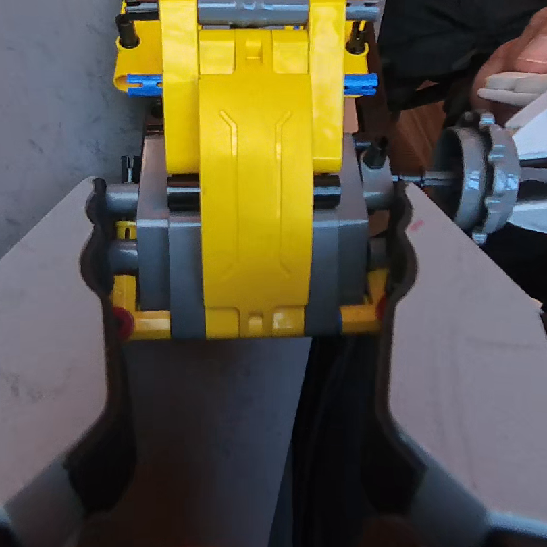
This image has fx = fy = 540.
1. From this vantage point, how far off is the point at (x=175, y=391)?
16.5cm
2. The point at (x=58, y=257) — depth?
10.0cm
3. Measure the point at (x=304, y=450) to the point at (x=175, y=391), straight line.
19.8cm
